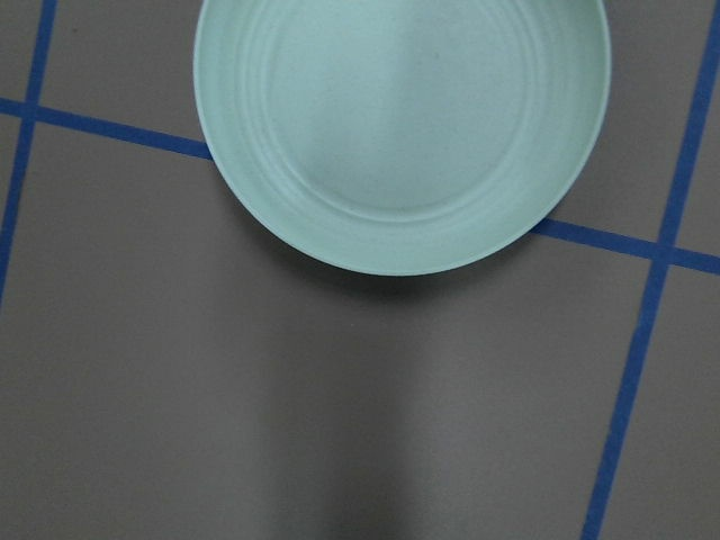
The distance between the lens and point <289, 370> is 328 mm.
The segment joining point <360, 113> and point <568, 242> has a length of 146 mm.
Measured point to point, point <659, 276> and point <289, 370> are 229 mm apart.
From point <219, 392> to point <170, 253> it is 94 mm.
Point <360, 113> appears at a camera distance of 311 mm.
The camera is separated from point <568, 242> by 308 mm.
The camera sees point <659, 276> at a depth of 303 mm.
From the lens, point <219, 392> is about 334 mm away.
